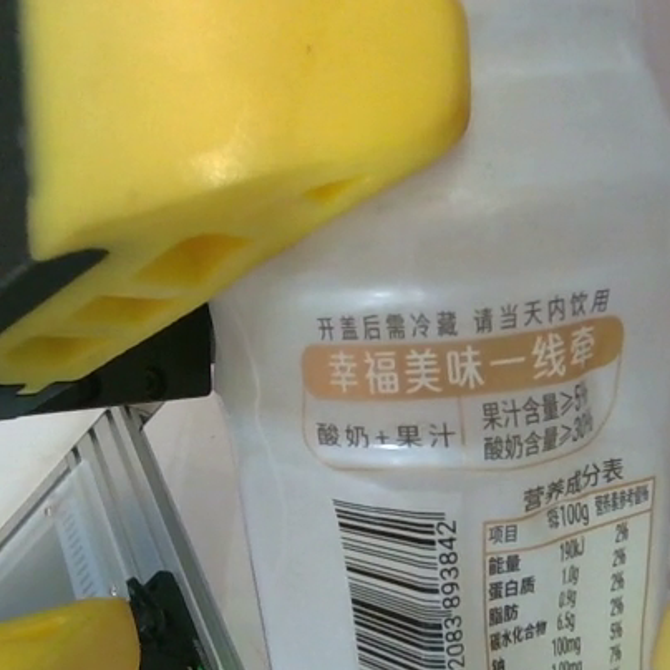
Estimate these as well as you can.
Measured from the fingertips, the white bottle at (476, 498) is 3 centimeters away.
